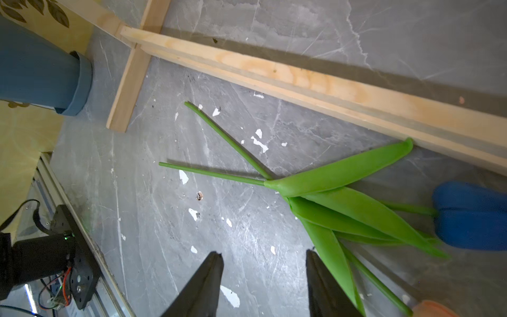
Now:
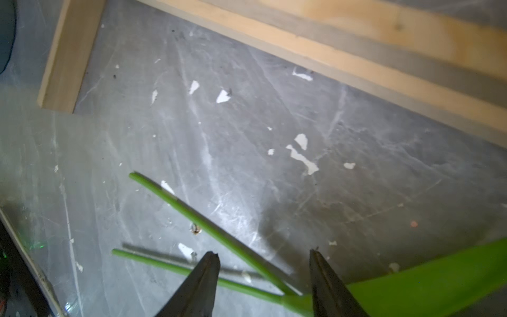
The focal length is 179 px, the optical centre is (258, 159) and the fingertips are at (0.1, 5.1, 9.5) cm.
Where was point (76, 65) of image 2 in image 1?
[130, 102]
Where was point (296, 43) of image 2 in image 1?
[245, 79]
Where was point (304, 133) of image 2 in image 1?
[260, 128]
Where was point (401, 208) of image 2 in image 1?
[311, 165]
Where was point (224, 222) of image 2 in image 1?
[216, 190]
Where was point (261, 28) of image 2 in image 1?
[229, 73]
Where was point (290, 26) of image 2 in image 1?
[238, 72]
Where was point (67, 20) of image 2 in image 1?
[128, 75]
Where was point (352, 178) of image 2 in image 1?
[286, 151]
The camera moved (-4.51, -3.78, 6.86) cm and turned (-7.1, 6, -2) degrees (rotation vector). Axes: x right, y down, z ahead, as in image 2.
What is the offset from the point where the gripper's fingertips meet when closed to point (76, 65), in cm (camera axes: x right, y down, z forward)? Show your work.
In image 1: (130, 102)
Lens distortion: small
Without the rotation = (130, 102) rotated by (7.1, -6, 2) degrees = (94, 64)
Disparity in x = 94 - 76 = 18 px
Pixels from centre = 94 - 258 = -164 px
Depth = (focal length * move right - pixels from centre * move ahead) / disparity = (179 * (-4.51) - (-164) * 6.86) / 18 = (-807.29 - (-1125.04)) / 18 = 317.75 / 18 = 17.7 cm
Right of the camera ~ -18.2 cm
Down from the camera ~ -8.7 cm
Offset = (right, down, depth) - fingertips = (-18.2, -8.7, 17.7) - (0.1, 5.1, 9.5) = (-18.3, -13.8, 8.2) cm
Between the fingers? no
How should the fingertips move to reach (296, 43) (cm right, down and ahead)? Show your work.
In image 1: (245, 79)
Lens distortion: small
Without the rotation = (245, 79) rotated by (7.1, -6, 2) degrees = (228, 49)
Disparity in x = 228 - 296 = -68 px
Pixels from centre = 228 - 258 = -30 px
Depth = (focal length * move right - pixels from centre * move ahead) / disparity = (179 * (-4.51) - (-30) * 6.86) / (-68) = (-807.29 - (-205.8)) / (-68) = -601.49 / (-68) = 8.8 cm
Right of the camera ~ 1.8 cm
Down from the camera ~ -5.4 cm
Offset = (right, down, depth) - fingertips = (1.8, -5.4, 8.8) - (0.1, 5.1, 9.5) = (1.7, -10.5, -0.7) cm
Between the fingers? no
